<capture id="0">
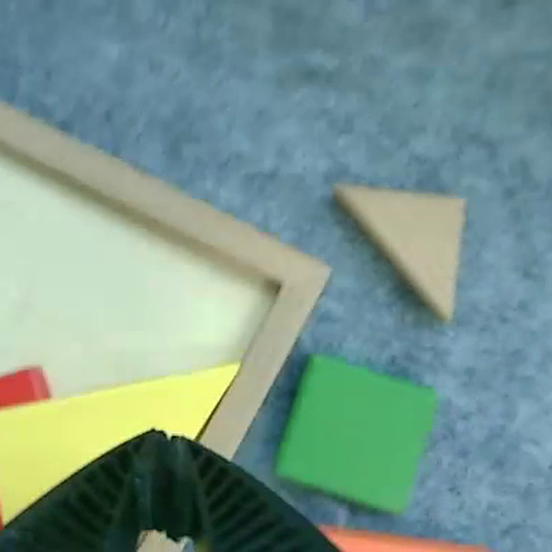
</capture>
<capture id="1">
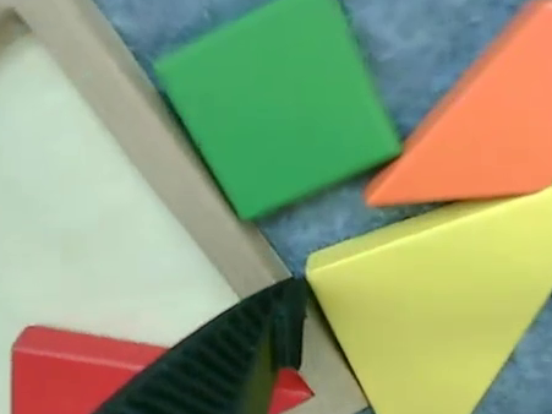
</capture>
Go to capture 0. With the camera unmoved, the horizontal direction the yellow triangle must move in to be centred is right.
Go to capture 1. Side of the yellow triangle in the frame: right.
